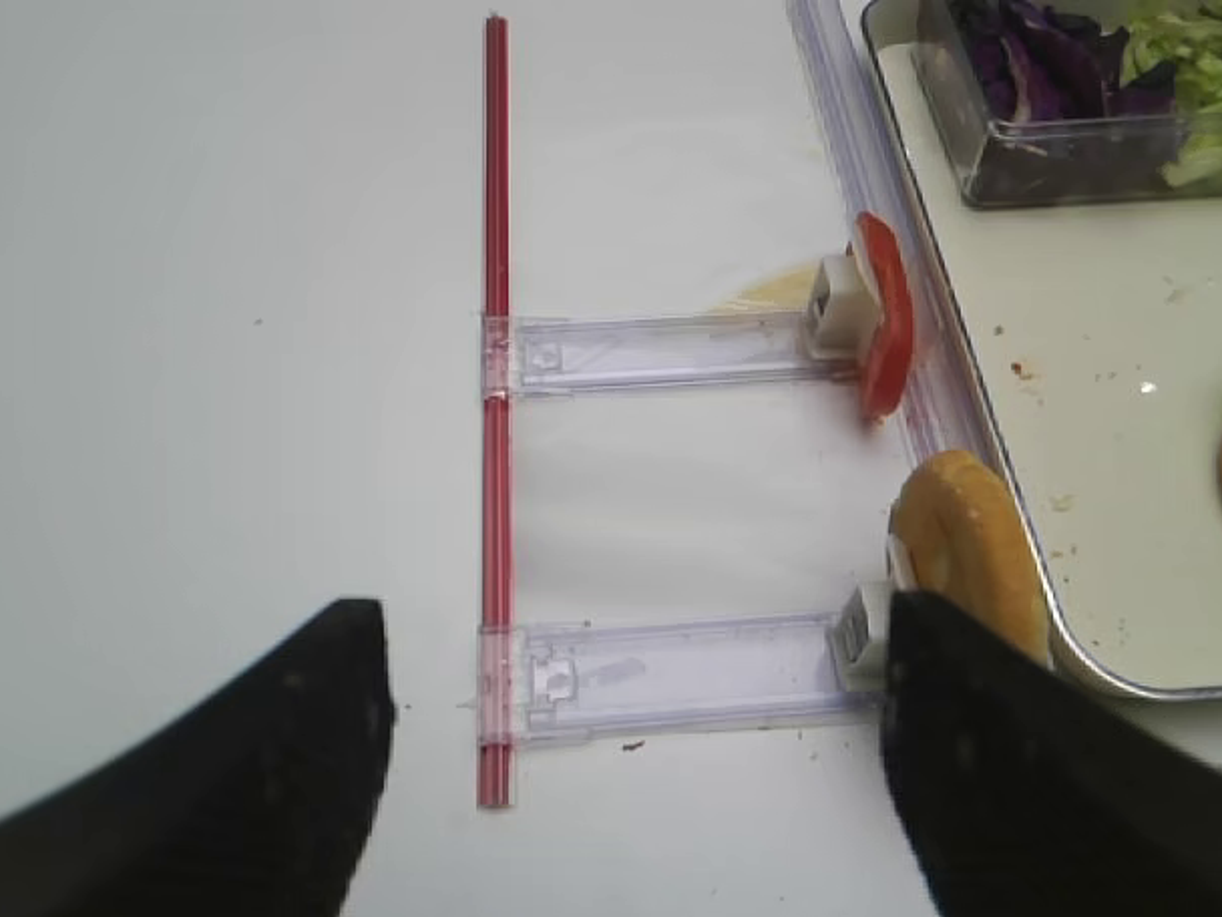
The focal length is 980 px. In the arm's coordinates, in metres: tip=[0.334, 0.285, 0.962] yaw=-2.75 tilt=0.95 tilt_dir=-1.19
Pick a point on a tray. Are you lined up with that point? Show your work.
Tray: at (1112, 674)
Spot straight below the gripper: (623, 906)
Error right in the image ≈ 0.153 m
Error up in the image ≈ 0.062 m
Image right, in the arm's axes = (cos(yaw), sin(yaw)) = (cos(-2.75), sin(-2.75)) = (-0.924, -0.382)
Image up, in the arm's axes = (-sin(yaw), cos(yaw)) = (0.382, -0.924)
Move = error right × image right + error up × image up = 0.153 × (-0.924, -0.382) + 0.062 × (0.382, -0.924) = (-0.118, -0.116) m
New position = tip + move = (0.334, 0.285) + (-0.118, -0.116) = (0.216, 0.169) m
Distance to move = √((-0.118)² + (-0.116)²) = 0.165 m
Lined up (within 0.02 m)? 0.165 ≥ 0.02, so no
